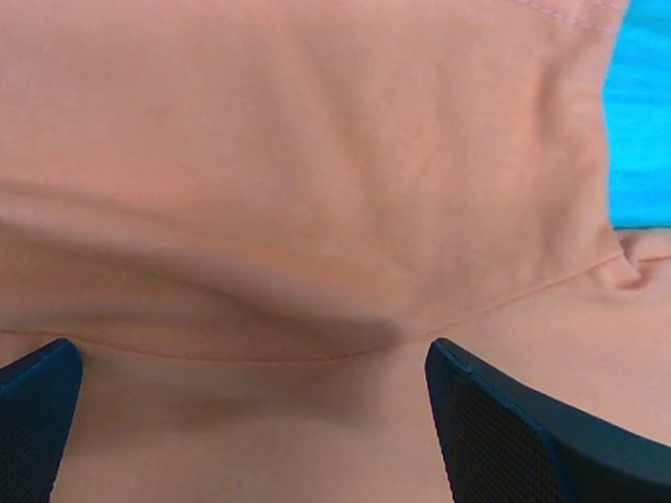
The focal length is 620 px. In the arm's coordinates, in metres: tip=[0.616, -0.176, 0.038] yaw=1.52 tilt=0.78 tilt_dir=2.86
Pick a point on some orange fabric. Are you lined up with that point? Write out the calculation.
Orange fabric: at (244, 140)
Where the gripper would land if it went straight down: (240, 340)
Offset right in the picture ≈ 0.001 m
Offset up in the picture ≈ 0.050 m
Picture right, in the arm's axes = (cos(yaw), sin(yaw)) = (cos(1.52), sin(1.52)) = (0.051, 0.999)
Picture up, in the arm's axes = (-sin(yaw), cos(yaw)) = (-0.999, 0.051)
Move = offset right × picture right + offset up × picture up = 0.001 × (0.051, 0.999) + 0.050 × (-0.999, 0.051) = (-0.050, 0.004) m
New position = tip + move = (0.616, -0.176) + (-0.050, 0.004) = (0.566, -0.172) m
Length of the move = √((-0.050)² + 0.004²) = 0.050 m
Lined up (within 0.02 m)? 0.050 ≥ 0.02, so no
